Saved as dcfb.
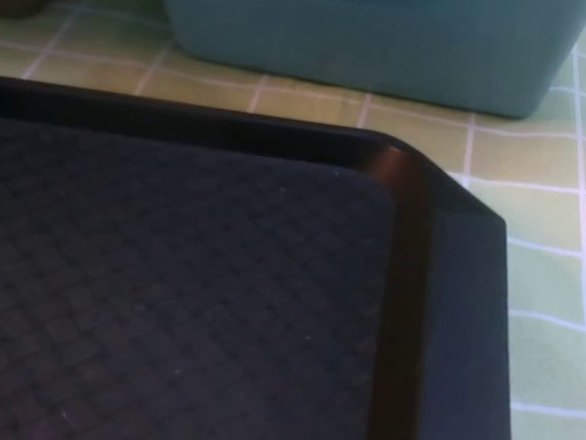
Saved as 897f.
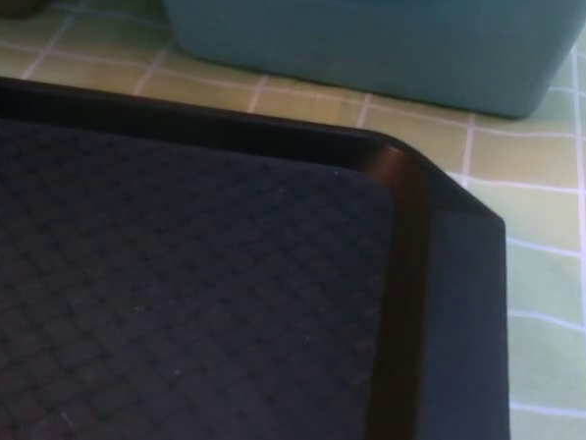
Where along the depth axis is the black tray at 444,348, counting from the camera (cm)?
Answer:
26.8
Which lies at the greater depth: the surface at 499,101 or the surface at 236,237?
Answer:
surface at 499,101
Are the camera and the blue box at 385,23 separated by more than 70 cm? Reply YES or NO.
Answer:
NO
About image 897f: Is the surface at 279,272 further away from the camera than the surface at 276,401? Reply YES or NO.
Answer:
YES
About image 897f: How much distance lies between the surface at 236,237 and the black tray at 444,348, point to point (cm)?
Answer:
9.8
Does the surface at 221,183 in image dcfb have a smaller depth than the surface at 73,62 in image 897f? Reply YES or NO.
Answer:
YES
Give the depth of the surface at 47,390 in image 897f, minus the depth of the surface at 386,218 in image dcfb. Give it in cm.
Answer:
-6.8
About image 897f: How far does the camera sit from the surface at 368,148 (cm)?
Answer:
36.4
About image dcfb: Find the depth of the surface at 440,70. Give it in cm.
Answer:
39.5
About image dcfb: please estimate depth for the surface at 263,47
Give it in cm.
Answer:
41.1
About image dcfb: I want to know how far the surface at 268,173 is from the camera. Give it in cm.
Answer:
36.2
